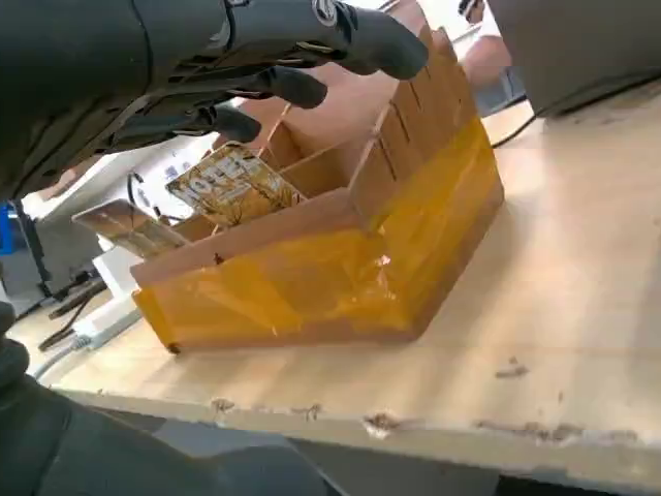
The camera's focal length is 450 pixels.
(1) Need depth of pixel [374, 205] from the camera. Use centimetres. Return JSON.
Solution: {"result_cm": 17.7}
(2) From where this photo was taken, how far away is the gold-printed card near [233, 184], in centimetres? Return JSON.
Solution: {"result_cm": 19.9}
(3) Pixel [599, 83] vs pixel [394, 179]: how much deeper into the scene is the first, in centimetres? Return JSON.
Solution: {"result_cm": 21.3}
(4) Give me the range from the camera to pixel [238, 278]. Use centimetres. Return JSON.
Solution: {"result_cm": 23.6}
